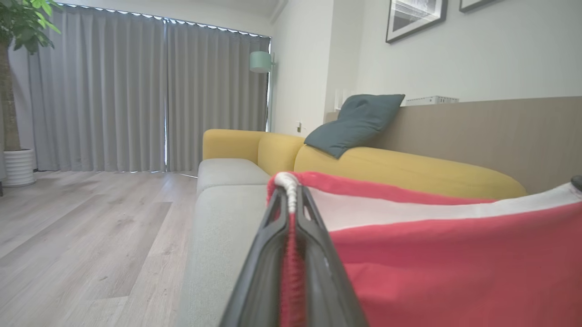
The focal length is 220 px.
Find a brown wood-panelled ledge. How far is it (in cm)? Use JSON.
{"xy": [500, 131], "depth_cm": 67.5}
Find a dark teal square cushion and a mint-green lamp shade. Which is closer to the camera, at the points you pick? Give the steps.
Dark teal square cushion: pixel (359, 125), depth: about 108.8 cm
Mint-green lamp shade: pixel (260, 61), depth: about 283.1 cm
Comparison: 108.8 < 283.1
Closer to the camera: dark teal square cushion
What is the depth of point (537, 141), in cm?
58.6
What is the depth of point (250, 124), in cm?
353.2
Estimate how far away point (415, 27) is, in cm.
125.6
